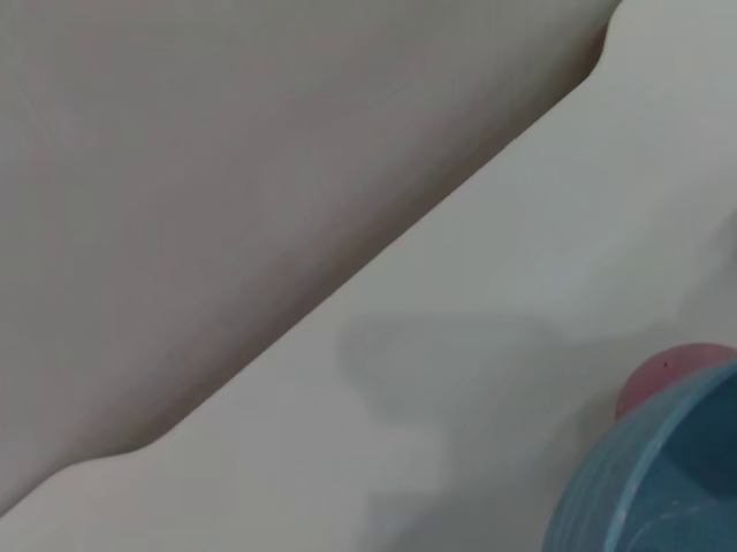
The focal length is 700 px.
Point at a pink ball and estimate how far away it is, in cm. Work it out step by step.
Location: (666, 367)
Opposite edges: (619, 396), (716, 343)
Size in pixels = sqrt((716 - 619)^2 + (396 - 343)^2) = 111 px
Real size: about 4.2 cm
Depth = focal length * real size / size in pixels = 700 * 4.2 / 111 = 26.5 cm
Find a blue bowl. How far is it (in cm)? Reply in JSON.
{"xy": [653, 489], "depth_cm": 27.3}
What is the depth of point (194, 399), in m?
0.404
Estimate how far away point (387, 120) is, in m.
0.356
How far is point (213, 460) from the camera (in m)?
0.345
